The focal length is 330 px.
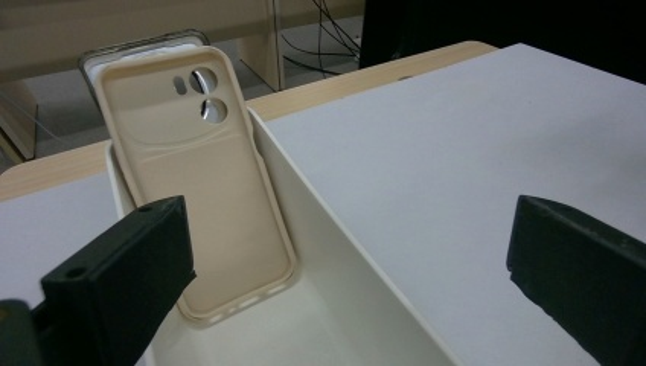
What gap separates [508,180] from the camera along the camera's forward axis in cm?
32.8

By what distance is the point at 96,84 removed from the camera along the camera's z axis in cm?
18.9

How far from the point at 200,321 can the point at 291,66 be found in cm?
200.4

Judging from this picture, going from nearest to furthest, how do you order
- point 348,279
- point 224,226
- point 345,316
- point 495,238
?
point 348,279 < point 345,316 < point 224,226 < point 495,238

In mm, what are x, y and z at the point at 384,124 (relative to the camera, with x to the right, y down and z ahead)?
(75, -71, 400)

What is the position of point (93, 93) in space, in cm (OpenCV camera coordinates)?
(-13.3, -5.2, 19.1)

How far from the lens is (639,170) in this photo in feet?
1.122

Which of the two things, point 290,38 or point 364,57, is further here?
point 290,38

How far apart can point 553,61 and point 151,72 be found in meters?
0.606

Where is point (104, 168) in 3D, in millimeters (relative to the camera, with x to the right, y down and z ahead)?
(-247, -17, 371)

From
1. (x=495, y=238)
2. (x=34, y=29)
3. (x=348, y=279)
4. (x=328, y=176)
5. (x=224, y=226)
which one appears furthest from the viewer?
(x=34, y=29)

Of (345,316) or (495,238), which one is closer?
(345,316)

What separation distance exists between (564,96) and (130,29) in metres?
1.510

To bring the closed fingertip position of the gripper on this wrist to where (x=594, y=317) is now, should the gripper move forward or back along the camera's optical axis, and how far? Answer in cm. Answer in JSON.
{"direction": "back", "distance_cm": 4.4}

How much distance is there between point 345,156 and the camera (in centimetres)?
35.3

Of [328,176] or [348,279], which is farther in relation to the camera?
[328,176]

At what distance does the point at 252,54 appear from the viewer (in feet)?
6.387

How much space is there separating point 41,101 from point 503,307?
92.79 inches

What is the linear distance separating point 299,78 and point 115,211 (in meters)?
1.752

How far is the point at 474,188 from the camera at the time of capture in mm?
319

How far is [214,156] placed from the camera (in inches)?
8.73

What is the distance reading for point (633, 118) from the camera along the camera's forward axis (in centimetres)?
41.4

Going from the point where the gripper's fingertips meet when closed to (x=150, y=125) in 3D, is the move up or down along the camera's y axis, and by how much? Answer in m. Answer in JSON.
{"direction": "up", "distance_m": 0.044}

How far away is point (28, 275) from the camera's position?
24.7 cm

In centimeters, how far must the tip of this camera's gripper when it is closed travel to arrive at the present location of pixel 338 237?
5.2

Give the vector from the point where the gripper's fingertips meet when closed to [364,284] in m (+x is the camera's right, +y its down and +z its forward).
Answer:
(0.010, 0.040, 0.041)

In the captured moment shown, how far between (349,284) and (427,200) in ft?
0.532
